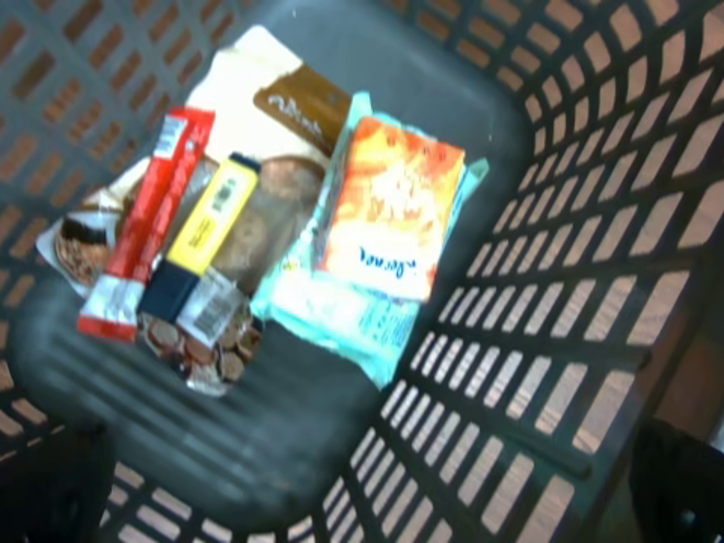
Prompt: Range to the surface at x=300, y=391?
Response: about 33.3 centimetres

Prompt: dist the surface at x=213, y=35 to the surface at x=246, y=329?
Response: about 19.6 centimetres

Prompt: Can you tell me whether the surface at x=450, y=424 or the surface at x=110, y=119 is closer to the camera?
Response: the surface at x=450, y=424

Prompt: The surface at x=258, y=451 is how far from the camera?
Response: about 32.8 centimetres

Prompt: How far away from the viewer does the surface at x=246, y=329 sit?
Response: about 31.0 centimetres

